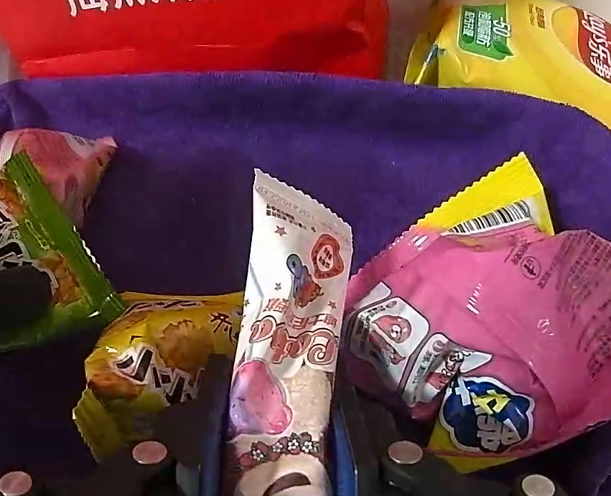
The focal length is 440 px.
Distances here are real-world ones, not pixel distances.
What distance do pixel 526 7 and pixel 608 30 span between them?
0.187ft

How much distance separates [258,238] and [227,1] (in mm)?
126

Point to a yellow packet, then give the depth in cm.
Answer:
(158, 365), 10.9 cm

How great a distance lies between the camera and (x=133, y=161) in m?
0.221

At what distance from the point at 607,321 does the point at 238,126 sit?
0.184 meters

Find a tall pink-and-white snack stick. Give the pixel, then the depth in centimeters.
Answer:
(287, 379), 9.8 centimeters

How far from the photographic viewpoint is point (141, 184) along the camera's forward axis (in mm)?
211

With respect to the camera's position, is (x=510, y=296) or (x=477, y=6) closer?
(x=510, y=296)

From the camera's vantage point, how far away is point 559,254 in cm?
10.2

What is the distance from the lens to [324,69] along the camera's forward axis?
19.8cm

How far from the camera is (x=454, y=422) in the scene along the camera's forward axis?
11.1 centimetres

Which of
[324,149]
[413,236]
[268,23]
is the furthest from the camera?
[324,149]

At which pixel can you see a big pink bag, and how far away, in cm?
(517,336), 9.9 cm

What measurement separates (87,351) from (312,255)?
110 millimetres

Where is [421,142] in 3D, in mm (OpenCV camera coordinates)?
(54, -49, 197)

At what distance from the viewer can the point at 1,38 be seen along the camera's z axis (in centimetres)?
23.3

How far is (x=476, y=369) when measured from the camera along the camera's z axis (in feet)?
0.341

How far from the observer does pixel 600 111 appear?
0.176m

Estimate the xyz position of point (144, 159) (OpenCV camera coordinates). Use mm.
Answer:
(-85, -47, 221)

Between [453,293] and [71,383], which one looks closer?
[453,293]

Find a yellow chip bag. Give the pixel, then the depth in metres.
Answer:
(574, 70), 0.183 metres
